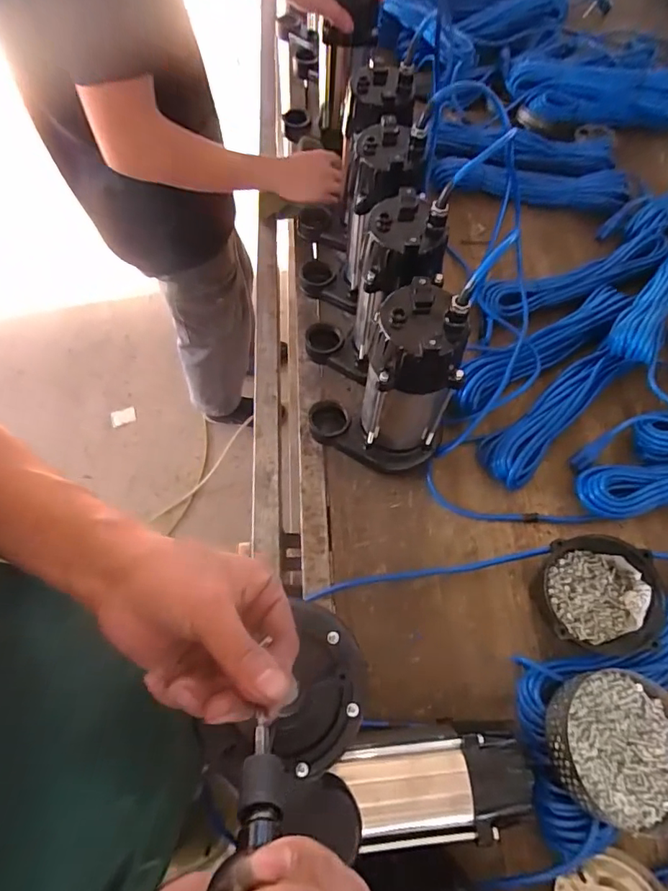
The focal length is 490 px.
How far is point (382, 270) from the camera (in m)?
0.556
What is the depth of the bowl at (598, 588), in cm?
56.6
